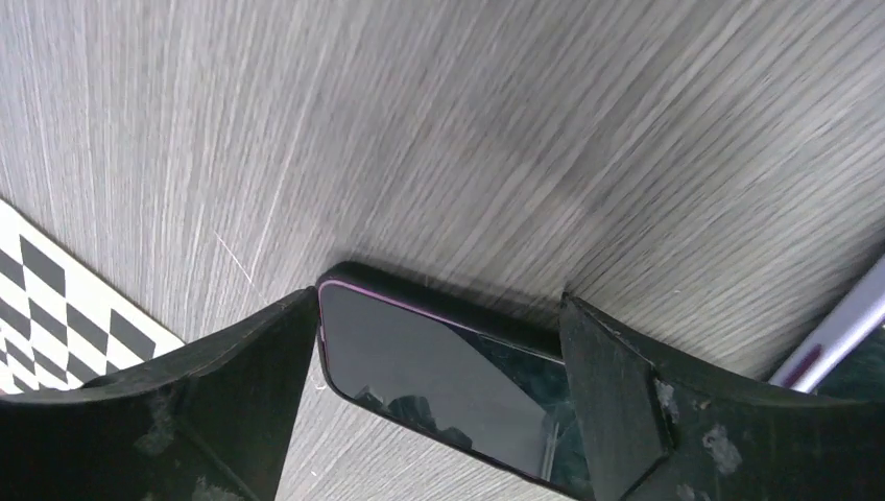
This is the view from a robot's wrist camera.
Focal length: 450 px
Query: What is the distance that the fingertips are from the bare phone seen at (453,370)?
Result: 41 mm
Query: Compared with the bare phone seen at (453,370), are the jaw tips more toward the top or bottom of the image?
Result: top
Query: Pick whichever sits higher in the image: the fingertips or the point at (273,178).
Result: the point at (273,178)
